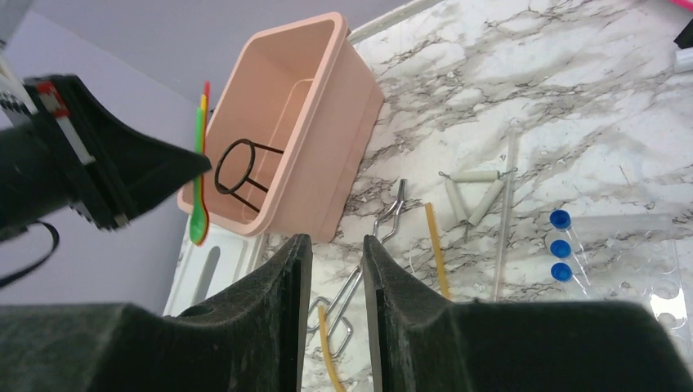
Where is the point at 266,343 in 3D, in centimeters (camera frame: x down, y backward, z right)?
(2.9, -7.1, -1.7)

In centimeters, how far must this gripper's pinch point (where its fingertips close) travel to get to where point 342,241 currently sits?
34.2

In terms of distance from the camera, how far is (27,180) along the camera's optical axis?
7.87 inches

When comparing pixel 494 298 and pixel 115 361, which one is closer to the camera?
pixel 115 361

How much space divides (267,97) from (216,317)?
1.830ft

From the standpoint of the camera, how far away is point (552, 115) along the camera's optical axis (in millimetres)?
378

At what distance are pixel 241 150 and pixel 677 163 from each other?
20.56 inches

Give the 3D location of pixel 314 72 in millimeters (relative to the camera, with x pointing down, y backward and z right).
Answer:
(-201, -565, -55)

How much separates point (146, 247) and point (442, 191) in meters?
0.62

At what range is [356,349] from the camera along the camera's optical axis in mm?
419

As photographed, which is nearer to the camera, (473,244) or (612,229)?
(612,229)

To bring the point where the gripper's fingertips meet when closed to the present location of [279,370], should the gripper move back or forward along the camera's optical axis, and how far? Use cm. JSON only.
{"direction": "back", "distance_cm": 6.6}

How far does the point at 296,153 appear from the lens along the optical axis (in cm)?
39.0

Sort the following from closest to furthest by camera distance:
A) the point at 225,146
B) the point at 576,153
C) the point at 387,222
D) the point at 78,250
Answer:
1. the point at 576,153
2. the point at 387,222
3. the point at 225,146
4. the point at 78,250

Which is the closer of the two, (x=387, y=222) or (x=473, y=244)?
(x=473, y=244)

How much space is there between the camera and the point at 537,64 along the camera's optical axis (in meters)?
0.41

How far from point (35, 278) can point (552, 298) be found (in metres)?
0.75

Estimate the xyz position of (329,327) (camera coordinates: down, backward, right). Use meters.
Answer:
(0.164, -0.452, -0.024)

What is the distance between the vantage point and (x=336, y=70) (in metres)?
0.42

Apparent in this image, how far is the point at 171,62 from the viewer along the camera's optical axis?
0.76 metres

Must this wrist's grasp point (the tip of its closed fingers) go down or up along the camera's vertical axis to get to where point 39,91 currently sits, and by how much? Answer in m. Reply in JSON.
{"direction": "up", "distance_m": 0.078}

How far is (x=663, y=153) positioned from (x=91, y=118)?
44.8 centimetres

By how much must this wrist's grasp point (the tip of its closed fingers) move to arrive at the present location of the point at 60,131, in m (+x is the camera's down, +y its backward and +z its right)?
(-0.057, -0.053, -0.161)

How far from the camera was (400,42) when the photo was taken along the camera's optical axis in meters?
0.56

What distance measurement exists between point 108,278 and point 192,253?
163 mm

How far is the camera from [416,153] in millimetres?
466

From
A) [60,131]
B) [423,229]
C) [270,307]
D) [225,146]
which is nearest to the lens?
[270,307]
